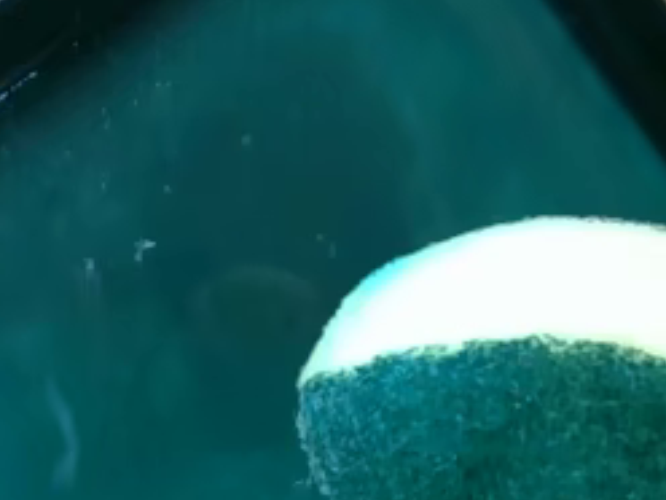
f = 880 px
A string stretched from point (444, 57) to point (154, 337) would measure 11.4 cm.
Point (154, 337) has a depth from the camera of 24.7 cm.
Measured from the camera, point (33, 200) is 24.3 cm away.
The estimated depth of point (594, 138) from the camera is 27.1 cm.
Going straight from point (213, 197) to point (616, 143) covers 12.4 cm.
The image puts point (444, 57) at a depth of 26.3 cm.
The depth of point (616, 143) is 27.2 cm.
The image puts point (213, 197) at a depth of 25.1 cm.
